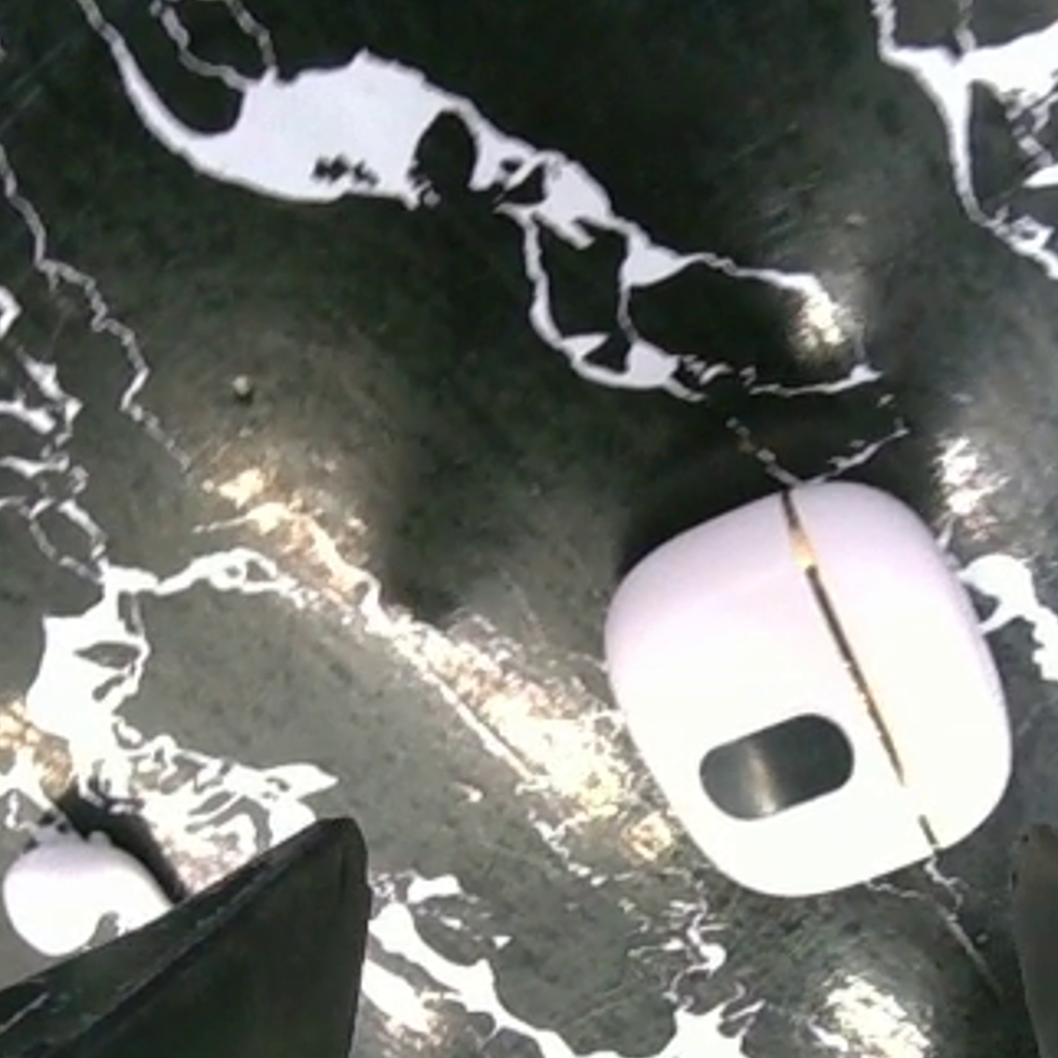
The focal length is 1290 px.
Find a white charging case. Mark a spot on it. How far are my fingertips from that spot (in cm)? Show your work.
Where the fingertips would meet: at (681, 852), depth ≈ 14.9 cm
White charging case: at (803, 671), depth ≈ 15.2 cm
Ahead = object depth - fingertip depth = 15.2 - 14.9 = 0.3 cm
Right of the fingertips ≈ 1.4 cm
Down from the fingertips ≈ -2.1 cm
Straight-line distance = sqrt(ahead^2 + right^2 + down^2) = sqrt(0.3^2 + 1.4^2 + (-2.1)^2) = 2.5 cm
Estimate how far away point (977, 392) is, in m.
0.159
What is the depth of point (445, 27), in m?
0.137
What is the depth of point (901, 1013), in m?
0.211
